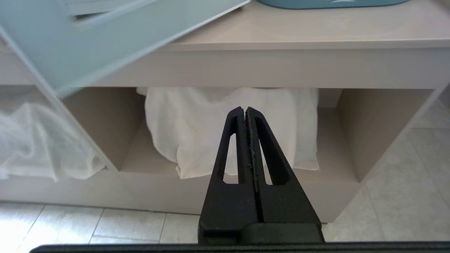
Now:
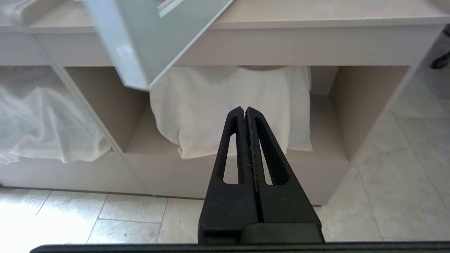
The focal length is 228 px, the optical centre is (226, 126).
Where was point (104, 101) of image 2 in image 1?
[96, 118]
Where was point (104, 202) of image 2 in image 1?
[99, 218]
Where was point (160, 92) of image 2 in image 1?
[156, 109]
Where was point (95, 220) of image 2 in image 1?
[90, 237]
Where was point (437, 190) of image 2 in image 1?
out of view
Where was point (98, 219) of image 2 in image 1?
[93, 236]
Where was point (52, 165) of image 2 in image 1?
[43, 182]
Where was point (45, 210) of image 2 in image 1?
[38, 226]
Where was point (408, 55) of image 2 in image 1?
[432, 77]
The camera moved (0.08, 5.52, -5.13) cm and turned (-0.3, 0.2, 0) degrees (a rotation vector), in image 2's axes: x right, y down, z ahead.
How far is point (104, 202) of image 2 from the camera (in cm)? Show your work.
Same point in image 1: (99, 218)
Lens distortion: small
With the camera's turn undone = (99, 218) rotated by (0.3, -0.2, 0) degrees = (98, 217)
Parallax in y = 217 - 202 = 15 px
Pixels from centre = 217 - 126 = 91 px
Depth = (focal length * move down - pixels from centre * move ahead) / parallax = (228 * 5.52 - 91 * (-5.13)) / 15 = (1258.56 - (-466.83)) / 15 = 1725.39 / 15 = 115.0 cm
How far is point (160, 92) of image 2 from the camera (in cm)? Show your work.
Same point in image 1: (156, 109)
Lens distortion: small
With the camera's turn undone = (156, 109) rotated by (0.3, -0.2, 0) degrees = (155, 108)
Parallax in y = 108 - 92 = 16 px
Pixels from centre = 108 - 126 = -18 px
Depth = (focal length * move down - pixels from centre * move ahead) / parallax = (228 * 5.52 - (-18) * (-5.13)) / 16 = (1258.56 - 92.34) / 16 = 1166.22 / 16 = 72.9 cm
